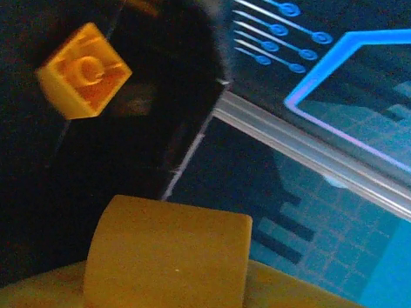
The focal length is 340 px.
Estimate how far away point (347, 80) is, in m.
0.357
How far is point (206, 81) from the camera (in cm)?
17.7
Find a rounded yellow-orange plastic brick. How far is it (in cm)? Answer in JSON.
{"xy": [169, 250], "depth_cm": 6.9}
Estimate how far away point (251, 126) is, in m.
0.575
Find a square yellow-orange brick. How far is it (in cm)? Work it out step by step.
Pixel: (83, 68)
Edge pixels: (54, 106), (112, 48)
Size in pixels = sqrt((112 - 54)**2 + (106 - 48)**2) = 82 px
Real size ~ 4.0 cm
Depth = focal length * real size / size in pixels = 340 * 4.0 / 82 = 16.6 cm
